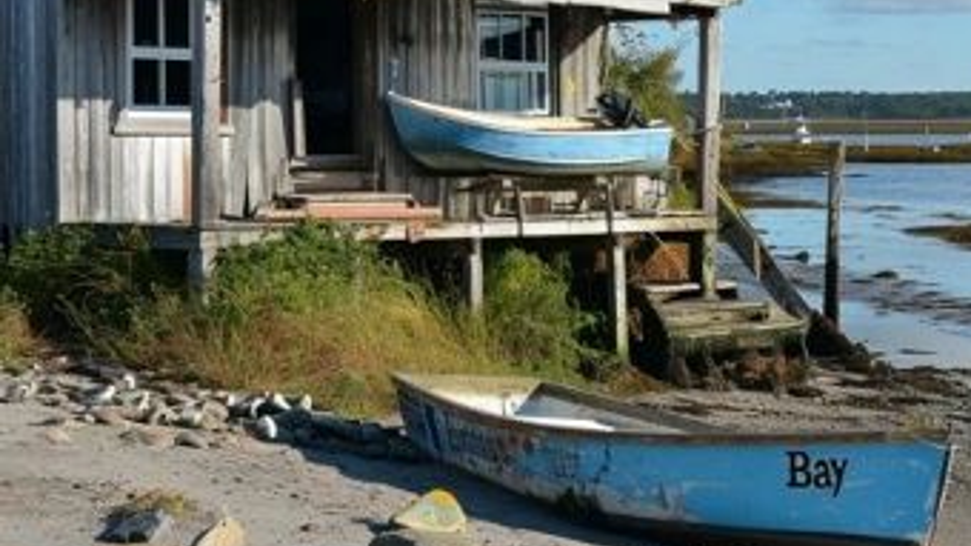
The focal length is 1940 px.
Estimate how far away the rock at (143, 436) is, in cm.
1293.0
